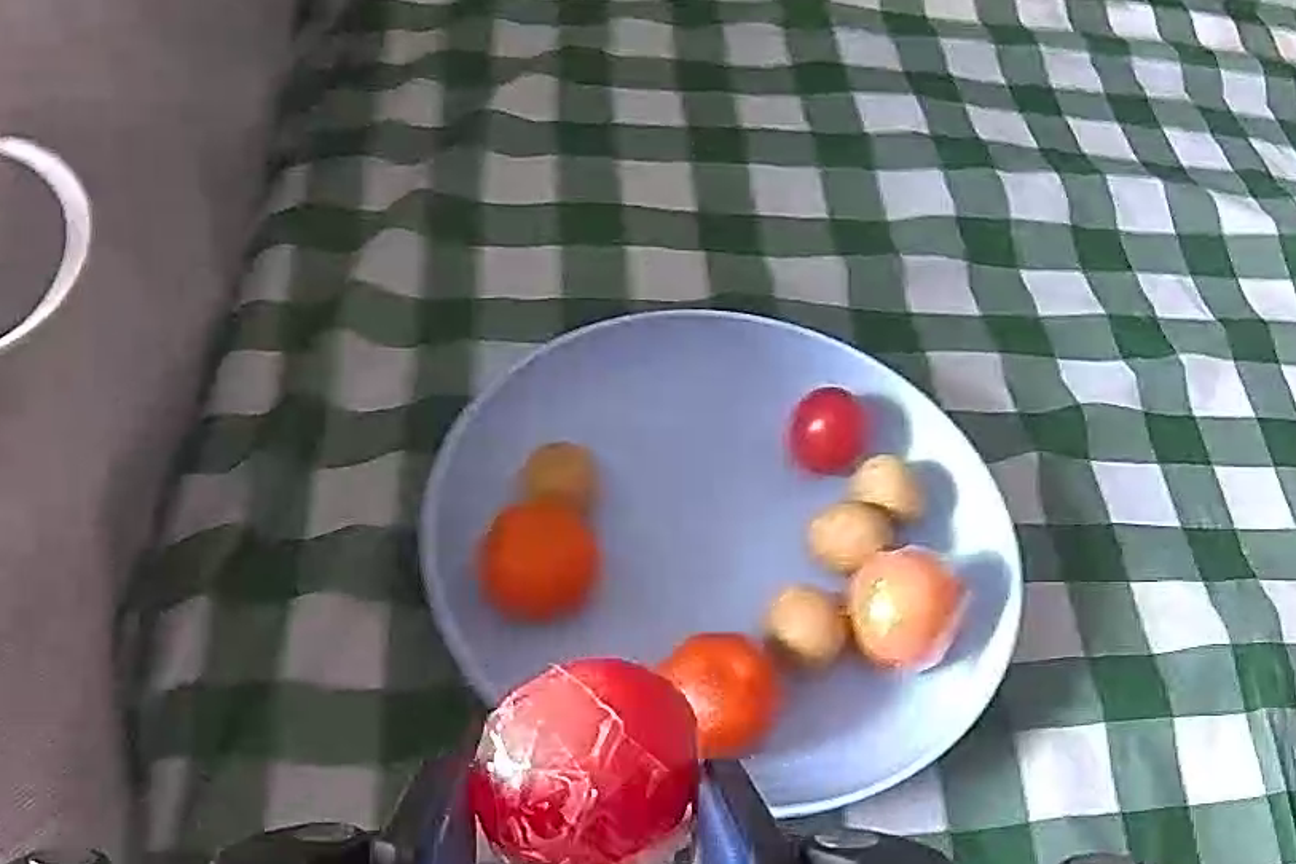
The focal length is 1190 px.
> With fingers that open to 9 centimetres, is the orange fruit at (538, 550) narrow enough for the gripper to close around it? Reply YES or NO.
YES
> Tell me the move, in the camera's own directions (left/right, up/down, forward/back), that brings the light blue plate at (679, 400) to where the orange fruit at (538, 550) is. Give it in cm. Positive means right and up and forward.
(-5, -5, -6)
